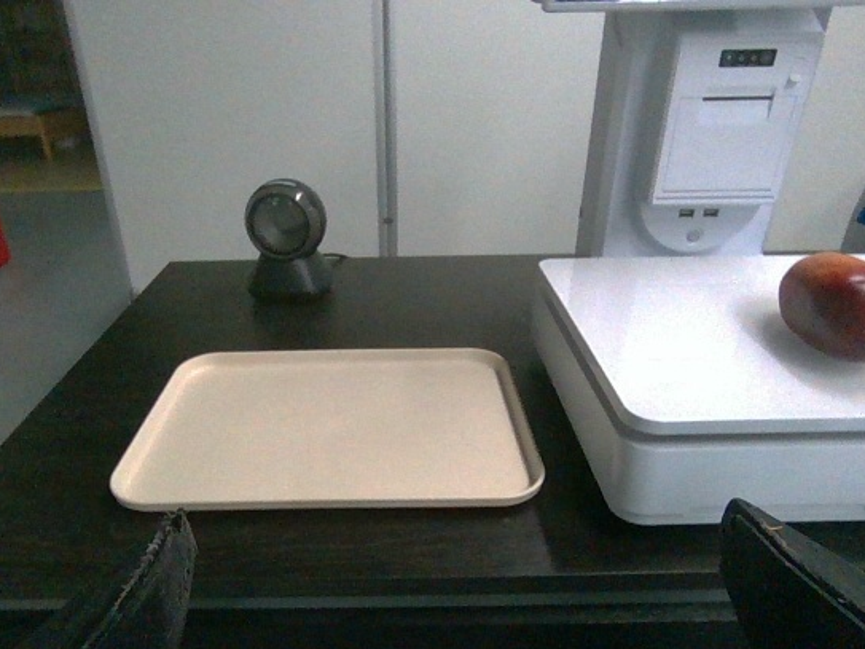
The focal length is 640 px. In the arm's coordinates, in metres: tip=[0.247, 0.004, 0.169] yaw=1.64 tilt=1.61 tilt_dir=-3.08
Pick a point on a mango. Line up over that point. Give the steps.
Mango: at (837, 305)
Where the gripper would land: below the picture
Offset right in the picture: about 0.261 m
Offset up in the picture: about 0.288 m
Picture right, in the arm's axes = (cos(yaw), sin(yaw)) = (cos(1.64), sin(1.64)) = (-0.069, 0.998)
Picture up, in the arm's axes = (-sin(yaw), cos(yaw)) = (-0.998, -0.069)
Move = offset right * picture right + offset up * picture up = 0.261 * (-0.069, 0.998) + 0.288 * (-0.998, -0.069) = (-0.305, 0.241) m
Goal = tip + move = (0.247, 0.004) + (-0.305, 0.241) = (-0.058, 0.245) m
Length of the move = sqrt((-0.305)^2 + 0.241^2) = 0.389 m
Lined up before the move (within 0.02 m)? 0.389 >= 0.02, so no
